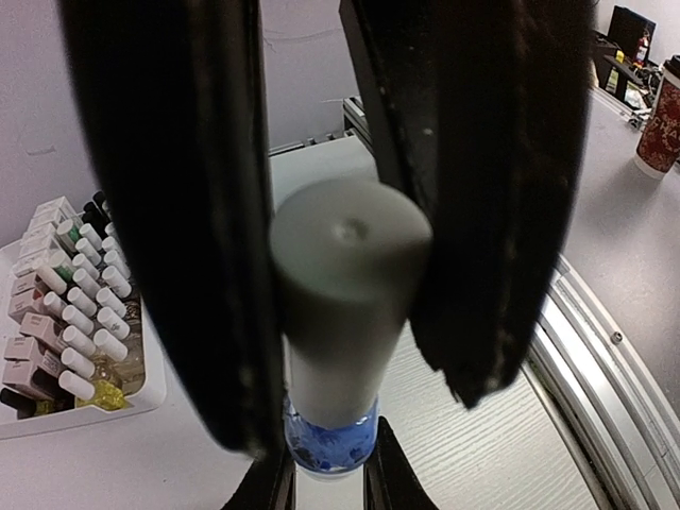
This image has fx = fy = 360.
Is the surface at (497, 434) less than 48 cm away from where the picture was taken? yep
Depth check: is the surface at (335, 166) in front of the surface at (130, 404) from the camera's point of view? nope
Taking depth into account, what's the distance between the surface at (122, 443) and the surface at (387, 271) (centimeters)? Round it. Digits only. 33
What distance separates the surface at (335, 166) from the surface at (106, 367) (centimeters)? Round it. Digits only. 35
